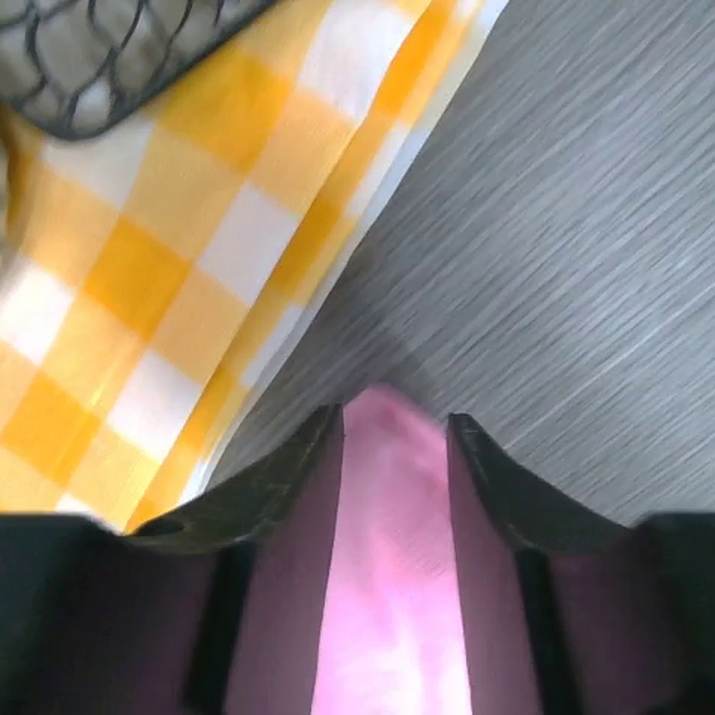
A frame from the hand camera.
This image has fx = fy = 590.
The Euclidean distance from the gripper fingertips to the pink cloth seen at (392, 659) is ninety-seven millimetres.
